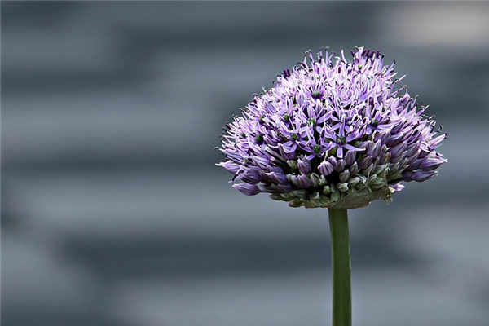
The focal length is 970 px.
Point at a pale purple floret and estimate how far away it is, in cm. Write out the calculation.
Location: (332, 134)
Endpoints: (219, 148), (433, 119)
Size in the image = sqrt((433 - 219)**2 + (148 - 119)**2) = 216 px
Real size ~ 8.0 cm
Distance = focal length * real size / size in the image = 970 * 8.0 / 216 = 35.9 cm
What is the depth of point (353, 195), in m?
0.353
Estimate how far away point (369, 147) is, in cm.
35.2
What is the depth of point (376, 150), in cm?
35.1
